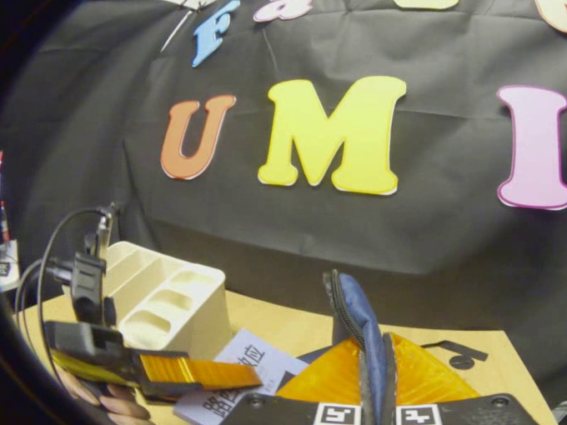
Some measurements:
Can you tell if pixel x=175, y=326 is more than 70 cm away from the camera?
Nope.
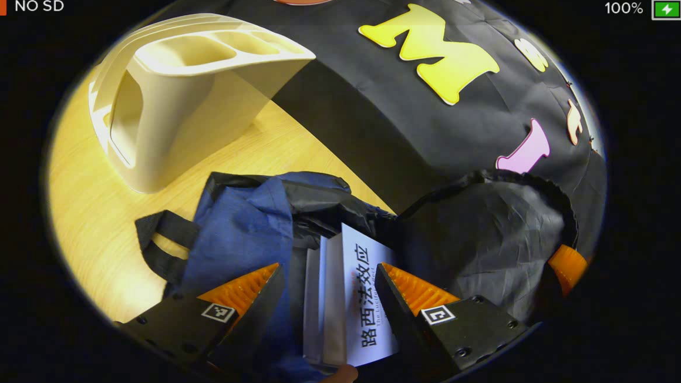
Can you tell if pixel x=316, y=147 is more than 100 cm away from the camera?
Nope.
